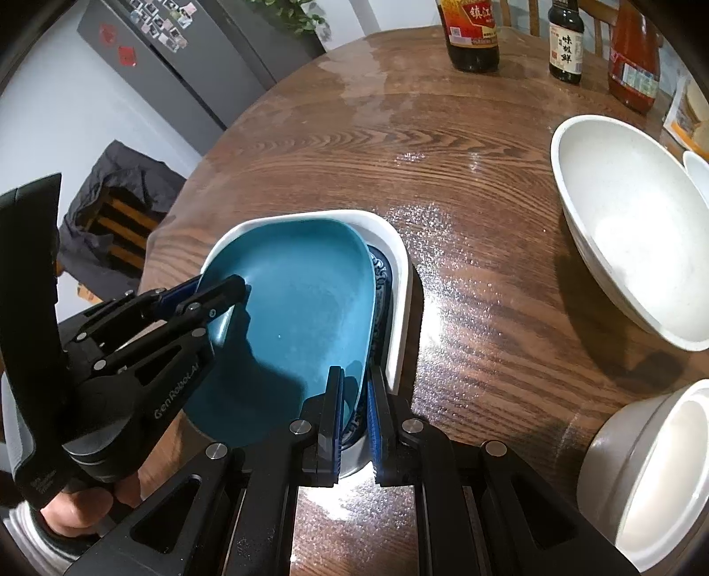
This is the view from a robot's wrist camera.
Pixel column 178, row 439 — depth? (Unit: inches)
6.9 inches
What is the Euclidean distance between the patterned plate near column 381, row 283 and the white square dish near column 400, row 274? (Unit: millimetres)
12 millimetres
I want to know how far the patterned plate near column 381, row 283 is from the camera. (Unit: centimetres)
13.4 centimetres
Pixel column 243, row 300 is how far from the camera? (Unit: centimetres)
16.5 centimetres
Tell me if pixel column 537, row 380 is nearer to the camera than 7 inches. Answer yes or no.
yes
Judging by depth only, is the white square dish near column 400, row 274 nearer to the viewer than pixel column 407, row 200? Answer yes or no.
yes
